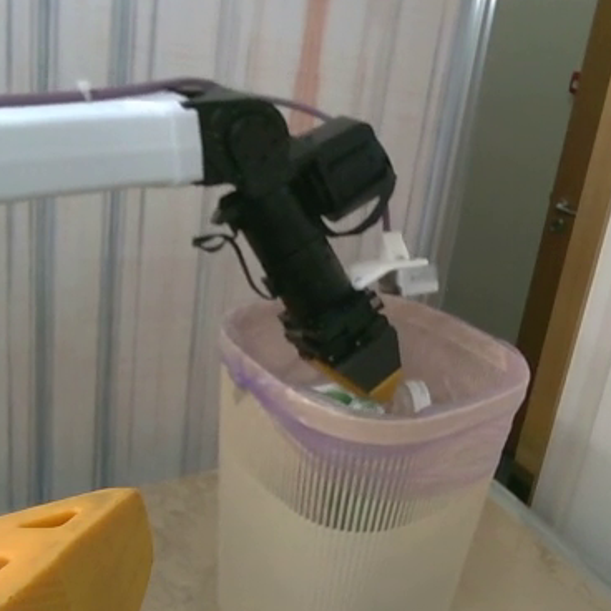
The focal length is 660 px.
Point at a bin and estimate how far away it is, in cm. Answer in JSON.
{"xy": [349, 512], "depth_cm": 49.3}
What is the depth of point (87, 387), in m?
0.81
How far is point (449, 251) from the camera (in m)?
1.03
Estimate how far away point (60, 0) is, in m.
0.66
